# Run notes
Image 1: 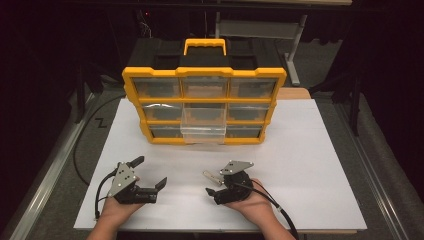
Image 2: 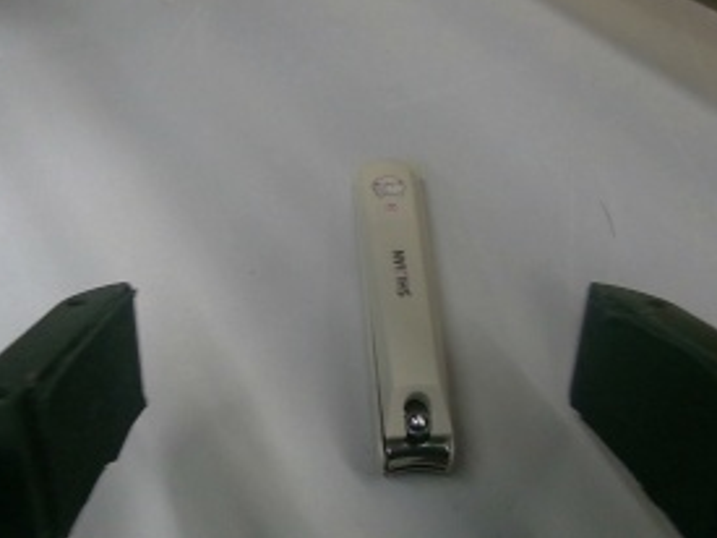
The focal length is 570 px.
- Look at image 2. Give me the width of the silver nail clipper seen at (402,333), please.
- The breadth of the silver nail clipper seen at (402,333) is about 0.015 m.
